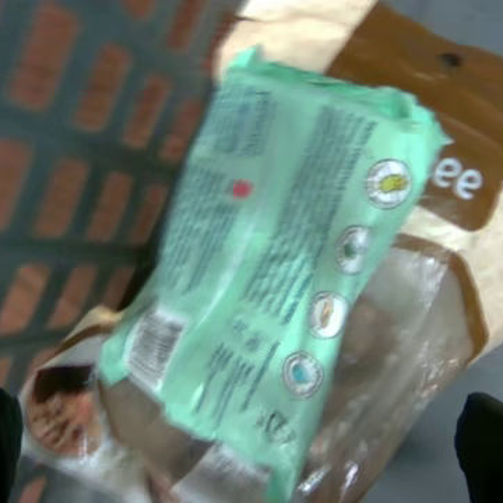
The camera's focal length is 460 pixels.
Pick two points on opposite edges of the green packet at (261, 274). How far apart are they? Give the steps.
Actual size ≈ 11.9 cm
Edges: (191, 435), (345, 83)
Size in pixels = sqrt((345 - 191)^2 + (435 - 83)^2) = 384 px
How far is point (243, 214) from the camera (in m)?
0.137
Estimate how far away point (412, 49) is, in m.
0.155
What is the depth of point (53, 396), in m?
0.175
